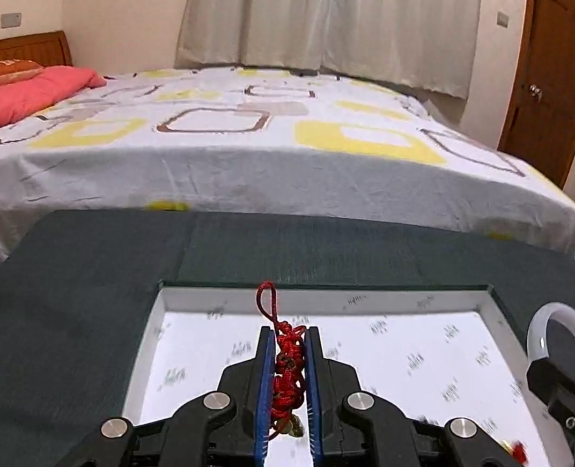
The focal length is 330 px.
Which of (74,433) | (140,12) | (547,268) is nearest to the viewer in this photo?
(74,433)

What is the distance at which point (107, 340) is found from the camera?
0.247 m

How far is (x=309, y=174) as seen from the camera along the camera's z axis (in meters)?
0.485

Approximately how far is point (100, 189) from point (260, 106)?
453mm

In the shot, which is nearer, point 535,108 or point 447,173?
point 447,173

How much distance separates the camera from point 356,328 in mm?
285

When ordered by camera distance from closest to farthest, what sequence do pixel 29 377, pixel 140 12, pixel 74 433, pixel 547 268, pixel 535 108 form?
pixel 74 433 < pixel 29 377 < pixel 547 268 < pixel 140 12 < pixel 535 108

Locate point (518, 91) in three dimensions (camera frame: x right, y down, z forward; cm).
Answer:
(148.7, -95.0, 161.4)

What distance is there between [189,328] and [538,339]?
25.7 cm

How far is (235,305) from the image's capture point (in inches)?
11.17

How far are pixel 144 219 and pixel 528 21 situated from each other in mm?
2384

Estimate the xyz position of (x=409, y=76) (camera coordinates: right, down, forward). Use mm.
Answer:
(664, -875, 1591)

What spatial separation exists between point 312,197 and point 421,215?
177 millimetres

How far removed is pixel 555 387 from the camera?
95 mm

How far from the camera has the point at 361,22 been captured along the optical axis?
4.766ft

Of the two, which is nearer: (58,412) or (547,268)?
(58,412)

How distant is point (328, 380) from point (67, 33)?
2391 millimetres

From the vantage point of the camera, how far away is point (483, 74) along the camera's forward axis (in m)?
1.614

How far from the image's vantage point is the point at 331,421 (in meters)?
0.066

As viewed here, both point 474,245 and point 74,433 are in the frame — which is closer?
point 74,433

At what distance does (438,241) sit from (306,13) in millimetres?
1535

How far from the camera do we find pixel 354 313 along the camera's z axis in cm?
29.8

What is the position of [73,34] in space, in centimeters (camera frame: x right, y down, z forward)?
(-134.5, -129.5, 148.4)
